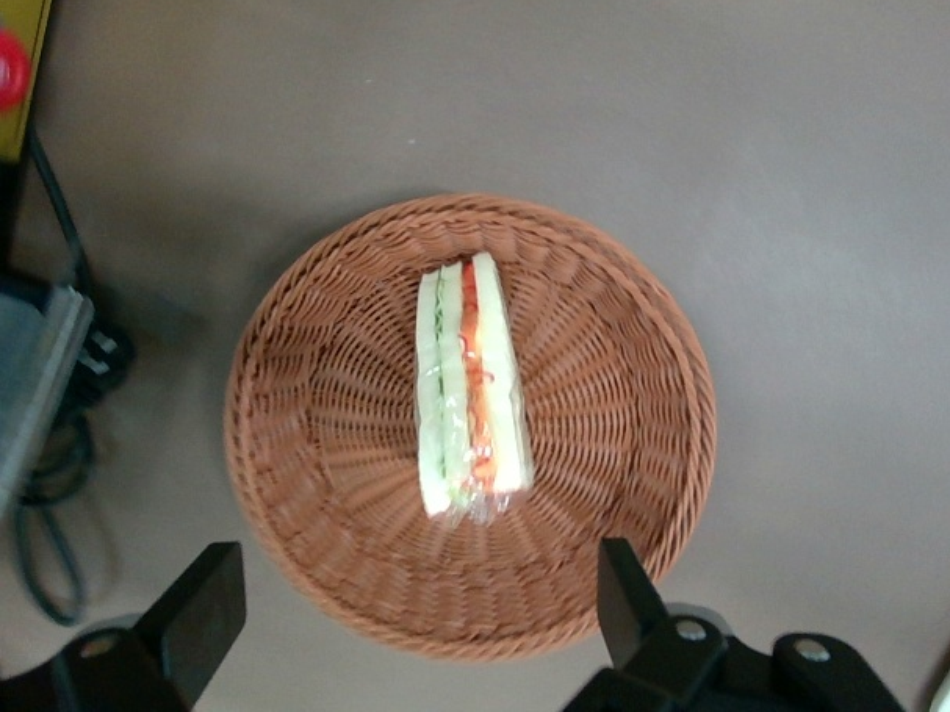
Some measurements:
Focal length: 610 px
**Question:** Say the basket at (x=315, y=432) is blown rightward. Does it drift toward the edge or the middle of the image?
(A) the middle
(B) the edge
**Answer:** A

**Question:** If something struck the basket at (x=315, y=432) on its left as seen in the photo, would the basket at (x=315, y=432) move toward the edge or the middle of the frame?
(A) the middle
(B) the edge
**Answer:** A

